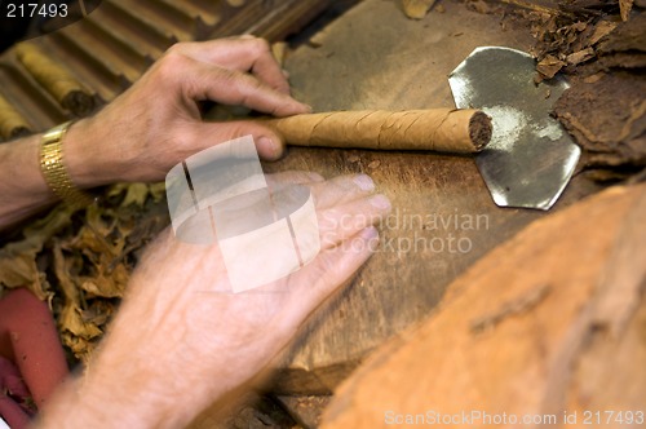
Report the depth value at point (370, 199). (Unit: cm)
As far as I can tell, point (370, 199) is 57.7 cm from the camera.
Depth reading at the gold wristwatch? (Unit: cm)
The distance from the camera to the gold wristwatch is 68.8 cm.
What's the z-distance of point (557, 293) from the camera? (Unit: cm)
Point (557, 293) lies at roughly 42.4 cm from the camera.
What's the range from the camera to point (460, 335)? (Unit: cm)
Point (460, 335) has a depth from the camera of 44.3 cm.
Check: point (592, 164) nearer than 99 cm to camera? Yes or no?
Yes
